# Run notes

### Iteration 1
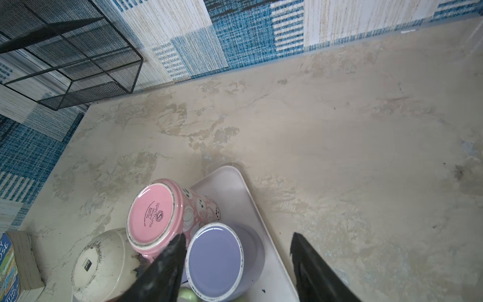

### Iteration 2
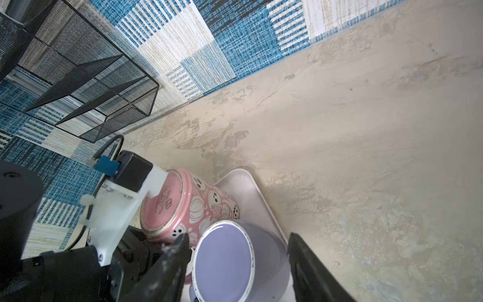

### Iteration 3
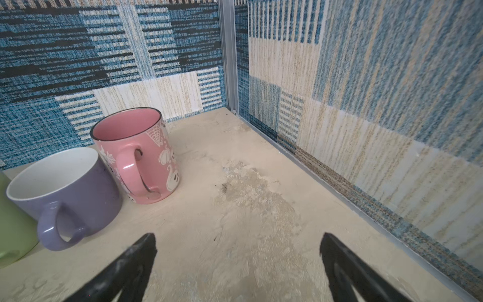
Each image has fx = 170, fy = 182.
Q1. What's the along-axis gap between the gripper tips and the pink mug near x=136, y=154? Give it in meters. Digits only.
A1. 0.12

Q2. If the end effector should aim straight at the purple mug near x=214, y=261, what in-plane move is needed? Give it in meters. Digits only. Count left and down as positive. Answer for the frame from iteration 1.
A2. +0.03, +0.11

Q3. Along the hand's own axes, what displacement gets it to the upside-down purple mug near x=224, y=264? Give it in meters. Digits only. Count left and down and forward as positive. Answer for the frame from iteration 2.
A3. +0.01, +0.08, +0.04

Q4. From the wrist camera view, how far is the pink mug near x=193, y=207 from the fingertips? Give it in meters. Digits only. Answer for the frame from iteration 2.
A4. 0.12

